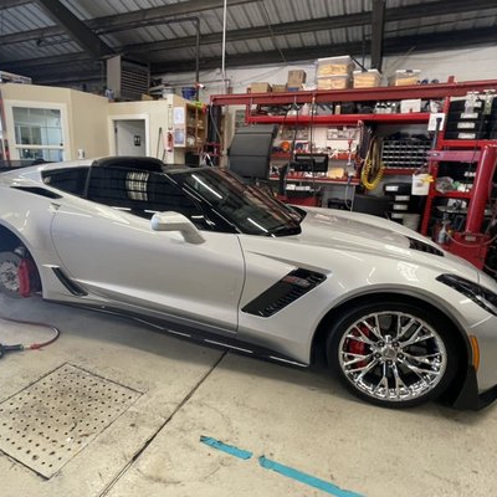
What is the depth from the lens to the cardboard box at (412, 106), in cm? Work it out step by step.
Opposite edges: (400, 106), (421, 105)
Actual size across the view ≈ 32.0 cm
Apparent size = √((421 − 400)² + (106 − 105)²) = 21 px
Focal length ≈ 350 px
Depth = focal length × actual size / apparent size = 350 × 32.0 / 21 = 533.3 cm
